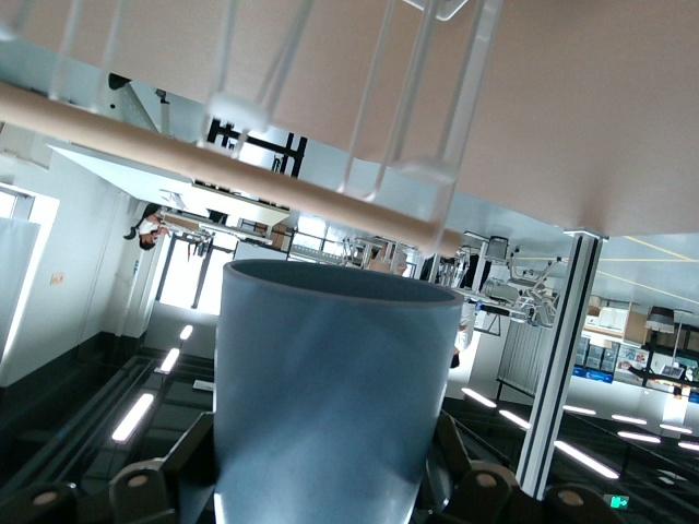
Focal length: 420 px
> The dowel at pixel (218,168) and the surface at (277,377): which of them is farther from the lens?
The dowel at pixel (218,168)
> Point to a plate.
No plate visible
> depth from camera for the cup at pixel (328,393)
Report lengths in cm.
11.3 centimeters
